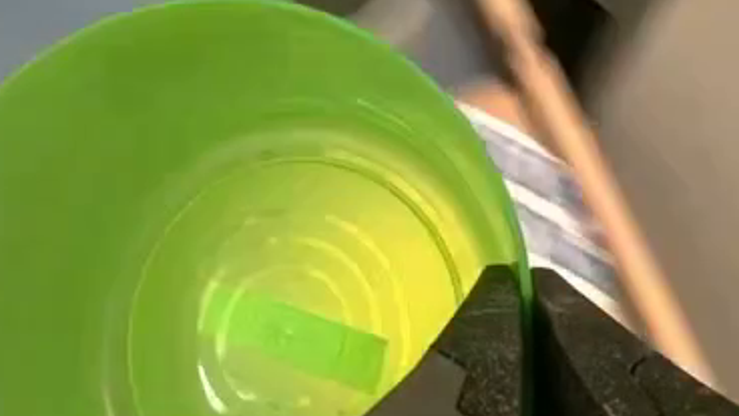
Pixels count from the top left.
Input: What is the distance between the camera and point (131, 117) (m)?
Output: 0.145 m
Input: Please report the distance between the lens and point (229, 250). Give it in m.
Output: 0.154 m
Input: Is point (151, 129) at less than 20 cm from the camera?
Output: Yes
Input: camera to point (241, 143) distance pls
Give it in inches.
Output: 6.0 in
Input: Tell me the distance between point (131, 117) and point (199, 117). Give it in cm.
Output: 1.4 cm
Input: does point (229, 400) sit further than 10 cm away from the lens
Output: Yes
